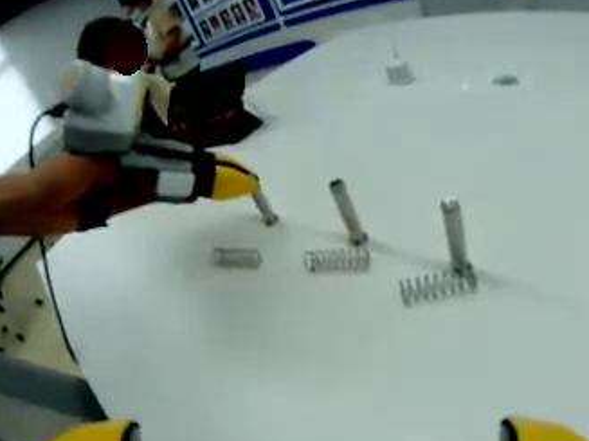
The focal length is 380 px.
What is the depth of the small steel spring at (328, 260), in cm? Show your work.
True size ≈ 5.4 cm
Endpoints: (303, 261), (370, 259)
Apparent size = √((370 − 303)² + (261 − 259)²) = 67 px
Depth = focal length × true size ÷ apparent size = 380 × 5.4 ÷ 67 = 30.6 cm
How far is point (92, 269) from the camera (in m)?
0.471
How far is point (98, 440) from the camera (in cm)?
9.0
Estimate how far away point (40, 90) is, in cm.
311.0
